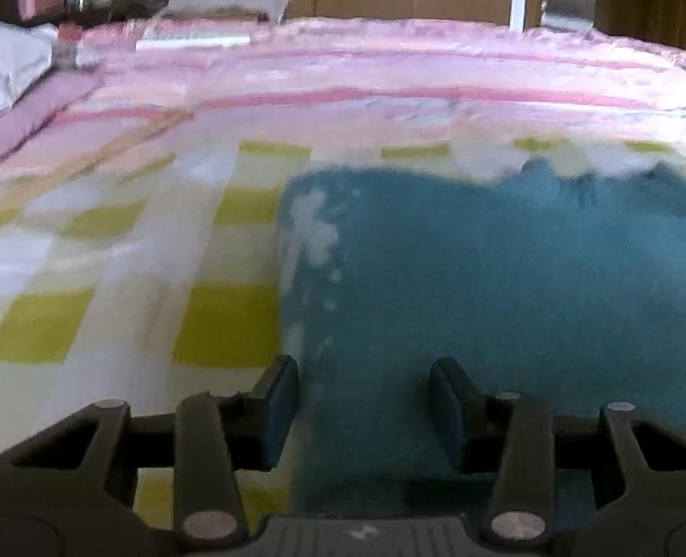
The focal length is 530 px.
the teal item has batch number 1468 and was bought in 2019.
Operator: Assess if pixel <188, 430> is at a larger distance from the camera than pixel <510, 335>.
Robot: No
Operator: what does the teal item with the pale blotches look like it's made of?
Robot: it looks like it's made of soft fabric.
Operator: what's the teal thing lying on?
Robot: it's lying on a checked yellow and white cover.
Operator: the depth at pixel <316, 522>? Reply in plain English.
Robot: Pixel <316, 522> sits 2.5 inches from the camera.
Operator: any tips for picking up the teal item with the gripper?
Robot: pinch a raised fold or an edge and lift it slowly so it doesn't drag the cover along.
Operator: Could you tell me how far apart pixel <248, 361> and the bed @ <41, 266> really are? Reply in plain English.
Robot: The distance of pixel <248, 361> from the bed @ <41, 266> is about 6.1 inches.
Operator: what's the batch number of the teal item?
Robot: its batch number is 1468.
